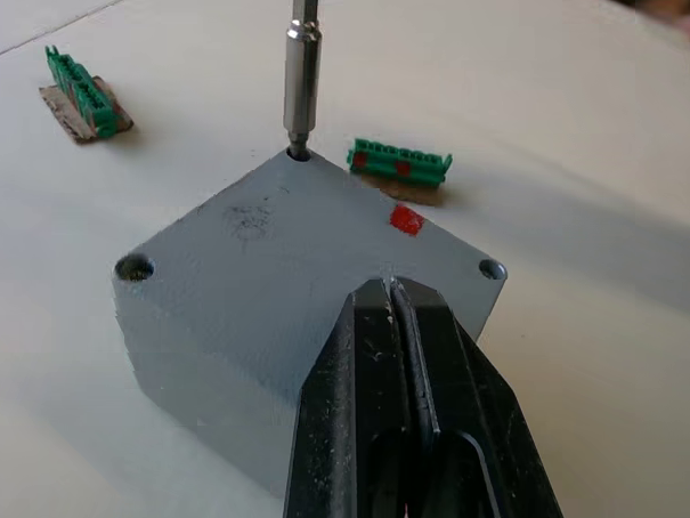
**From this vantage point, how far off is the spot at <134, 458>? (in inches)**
approx. 4.9 in

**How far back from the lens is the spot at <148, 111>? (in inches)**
approx. 8.5 in

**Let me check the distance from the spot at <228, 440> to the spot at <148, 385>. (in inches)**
approx. 1.1 in

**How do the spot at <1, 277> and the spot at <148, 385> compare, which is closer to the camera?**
the spot at <148, 385>

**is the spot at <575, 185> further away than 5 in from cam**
yep

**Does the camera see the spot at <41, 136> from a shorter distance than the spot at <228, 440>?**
nope

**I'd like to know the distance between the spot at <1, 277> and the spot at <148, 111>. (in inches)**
approx. 4.1 in

